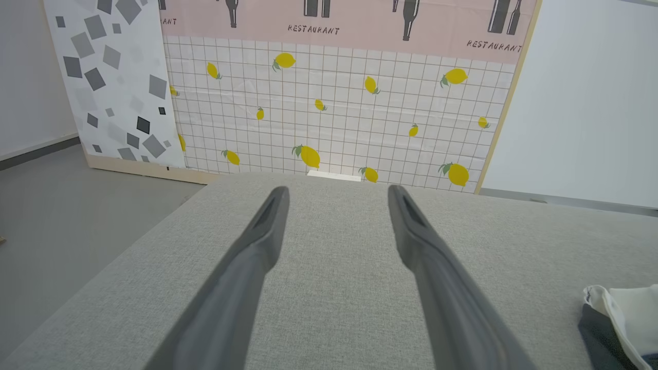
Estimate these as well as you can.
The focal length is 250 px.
Estimate the camera's range to the wall located at 360,103. Reply in plain English.
918 mm, roughly.

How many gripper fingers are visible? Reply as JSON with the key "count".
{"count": 2}

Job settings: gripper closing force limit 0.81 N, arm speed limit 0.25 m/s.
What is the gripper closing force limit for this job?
0.81 N

How far do you reckon the wall located at 360,103 is from the surface at 374,122? Reply in plain English.
About 88 mm, straight-line.

What distance is there between the surface at 220,195 and the surface at 243,200? Reply in plain English.
They're about 55 mm apart.

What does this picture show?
Two dark gripper fingers reach over a grey, fabric-like surface, with a lemon-patterned grid backdrop behind it and a white and dark item at the right edge.

